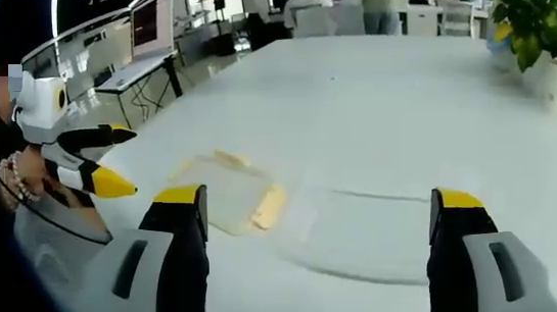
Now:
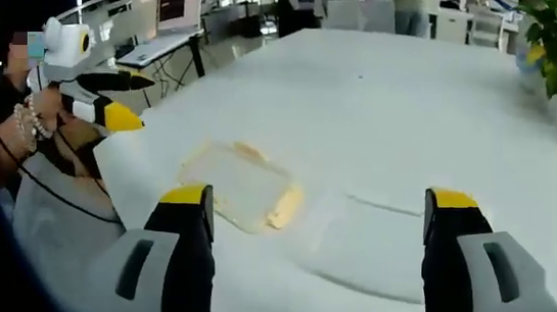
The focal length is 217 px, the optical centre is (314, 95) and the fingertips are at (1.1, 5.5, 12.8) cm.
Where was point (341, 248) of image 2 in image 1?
[329, 239]
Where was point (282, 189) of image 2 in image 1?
[264, 190]
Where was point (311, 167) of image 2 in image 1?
[290, 167]
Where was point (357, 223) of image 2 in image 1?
[342, 214]
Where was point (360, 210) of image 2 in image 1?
[343, 201]
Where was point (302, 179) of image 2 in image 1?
[283, 179]
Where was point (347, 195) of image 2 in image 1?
[329, 188]
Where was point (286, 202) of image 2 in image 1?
[269, 202]
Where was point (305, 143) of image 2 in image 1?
[283, 146]
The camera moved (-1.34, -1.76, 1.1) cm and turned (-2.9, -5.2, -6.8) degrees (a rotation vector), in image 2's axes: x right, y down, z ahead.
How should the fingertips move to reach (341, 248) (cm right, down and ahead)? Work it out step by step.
Same point in image 1: (329, 239)
Lens distortion: too large to triangulate
Estimated depth ~ 18.7 cm
Right of the camera ~ 2.9 cm
Down from the camera ~ 16.4 cm
Offset = (right, down, depth) - fingertips = (2.9, 16.4, 18.7) - (1.1, 5.5, 12.8) = (1.8, 10.9, 5.9) cm
Between the fingers? no
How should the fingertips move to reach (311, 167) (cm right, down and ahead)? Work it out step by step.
Same point in image 1: (290, 167)
Lens distortion: small
Corrected for the turn = (290, 167) rotated by (2.9, 5.2, 6.8) degrees = (302, 152)
Parallax in y = 152 - 167 = -15 px
Pixels from centre = 152 - 95 = 57 px
Depth = (focal length * move down - pixels from centre * move ahead) / parallax = (217 * (-1.76) - 57 * 1.1) / (-15) = (-381.92 - 62.7) / (-15) = -444.62 / (-15) = 29.6 cm
Right of the camera ~ -0.5 cm
Down from the camera ~ 10.4 cm
Offset = (right, down, depth) - fingertips = (-0.5, 10.4, 29.6) - (1.1, 5.5, 12.8) = (-1.6, 4.9, 16.8) cm
Between the fingers? no
